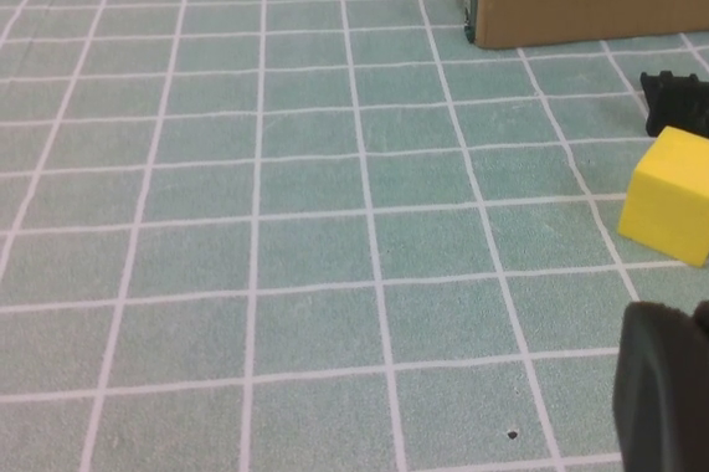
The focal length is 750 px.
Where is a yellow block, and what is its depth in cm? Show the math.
Position in the image: (686, 193)
Opposite edges: (658, 251), (705, 138)
Apparent size = sqrt((705 - 658)**2 + (251 - 138)**2) = 122 px
True size ~ 5.0 cm
Distance = focal length * true size / apparent size = 750 * 5.0 / 122 = 30.7 cm
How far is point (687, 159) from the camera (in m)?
0.305
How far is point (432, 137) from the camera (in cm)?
38.0
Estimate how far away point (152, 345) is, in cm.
28.2
